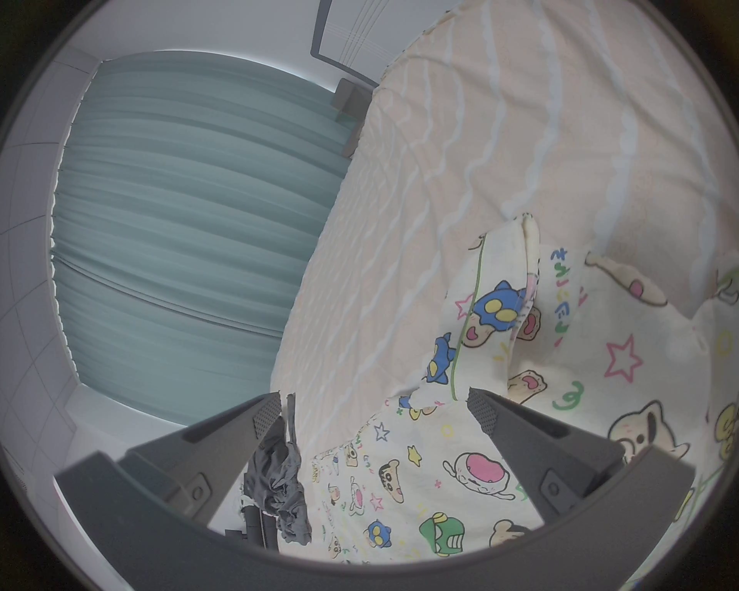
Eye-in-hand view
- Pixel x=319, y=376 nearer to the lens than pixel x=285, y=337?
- Yes.
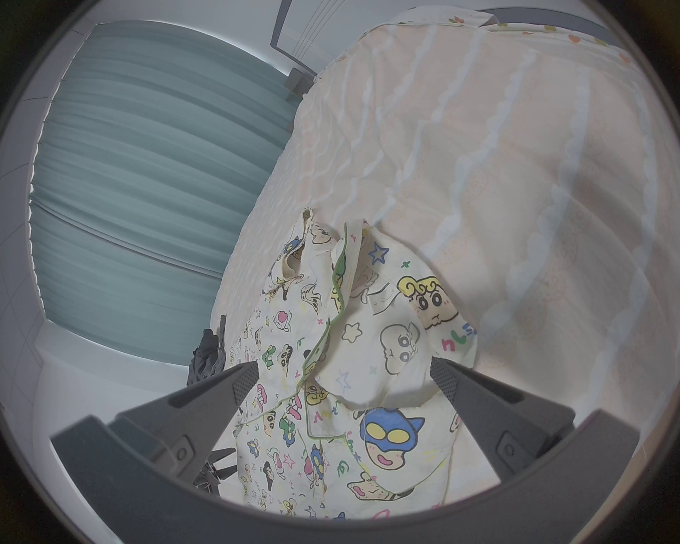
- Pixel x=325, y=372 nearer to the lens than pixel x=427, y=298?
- No.
